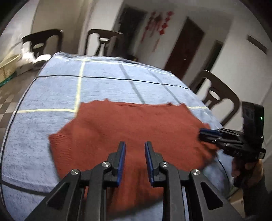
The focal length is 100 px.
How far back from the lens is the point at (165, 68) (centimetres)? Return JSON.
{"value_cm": 236.2}
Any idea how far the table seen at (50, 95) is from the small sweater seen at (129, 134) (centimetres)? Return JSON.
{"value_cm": 20.6}
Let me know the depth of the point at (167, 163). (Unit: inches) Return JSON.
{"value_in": 3.1}
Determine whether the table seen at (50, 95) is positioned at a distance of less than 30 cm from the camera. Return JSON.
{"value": true}
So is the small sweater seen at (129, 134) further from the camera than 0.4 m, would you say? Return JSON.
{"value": false}
